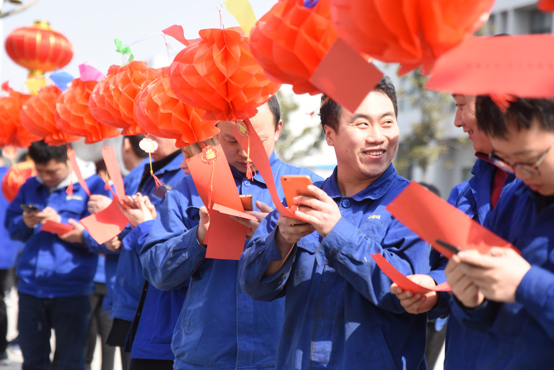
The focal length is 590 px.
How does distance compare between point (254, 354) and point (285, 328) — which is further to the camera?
point (254, 354)

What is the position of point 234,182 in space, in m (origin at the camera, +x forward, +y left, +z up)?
(2.29, 0.16, 0.01)

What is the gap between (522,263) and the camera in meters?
1.27

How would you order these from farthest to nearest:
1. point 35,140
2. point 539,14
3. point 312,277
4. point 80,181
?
1. point 539,14
2. point 35,140
3. point 80,181
4. point 312,277

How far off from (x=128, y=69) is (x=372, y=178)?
4.50 ft

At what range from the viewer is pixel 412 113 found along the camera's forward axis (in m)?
21.3

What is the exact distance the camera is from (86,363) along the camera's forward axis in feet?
17.0

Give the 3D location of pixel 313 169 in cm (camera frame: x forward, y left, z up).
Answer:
(1424, -89, 37)

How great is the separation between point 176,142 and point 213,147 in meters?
0.25

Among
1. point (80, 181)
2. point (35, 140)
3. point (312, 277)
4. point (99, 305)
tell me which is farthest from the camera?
point (99, 305)

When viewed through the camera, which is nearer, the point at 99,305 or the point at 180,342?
the point at 180,342

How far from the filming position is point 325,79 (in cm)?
136

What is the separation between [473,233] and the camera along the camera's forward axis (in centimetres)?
134

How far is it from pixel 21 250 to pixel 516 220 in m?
6.29

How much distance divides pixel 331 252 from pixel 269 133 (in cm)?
90

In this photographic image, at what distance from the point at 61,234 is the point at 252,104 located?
2.42 meters

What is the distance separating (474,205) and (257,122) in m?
0.93

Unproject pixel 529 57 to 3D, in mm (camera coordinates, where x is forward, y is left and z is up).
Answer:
(1129, -481, 243)

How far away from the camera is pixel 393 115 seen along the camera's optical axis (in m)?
1.97

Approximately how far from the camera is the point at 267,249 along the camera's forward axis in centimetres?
182

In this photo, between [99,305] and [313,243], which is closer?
[313,243]

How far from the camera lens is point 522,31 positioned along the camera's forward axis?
16.8m

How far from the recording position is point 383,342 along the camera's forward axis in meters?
1.70
